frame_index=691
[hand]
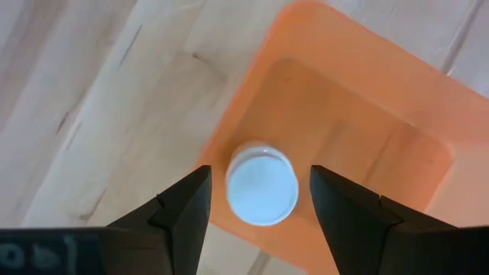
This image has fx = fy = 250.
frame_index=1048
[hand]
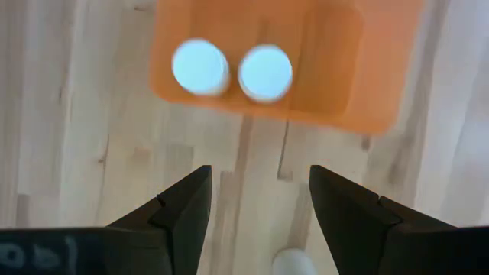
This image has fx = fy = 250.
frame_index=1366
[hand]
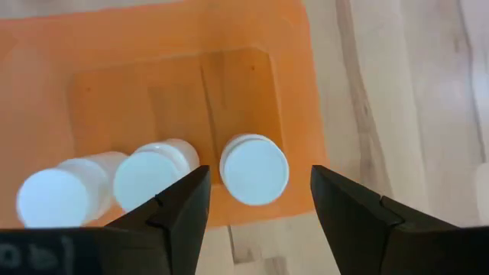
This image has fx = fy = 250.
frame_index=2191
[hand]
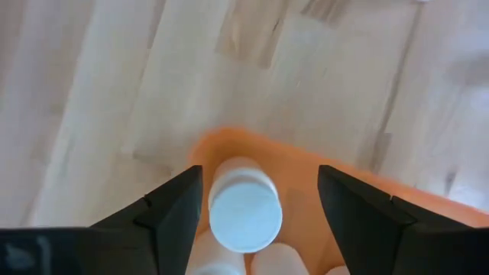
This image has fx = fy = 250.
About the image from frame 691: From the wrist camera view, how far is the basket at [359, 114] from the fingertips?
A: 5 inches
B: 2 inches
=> A
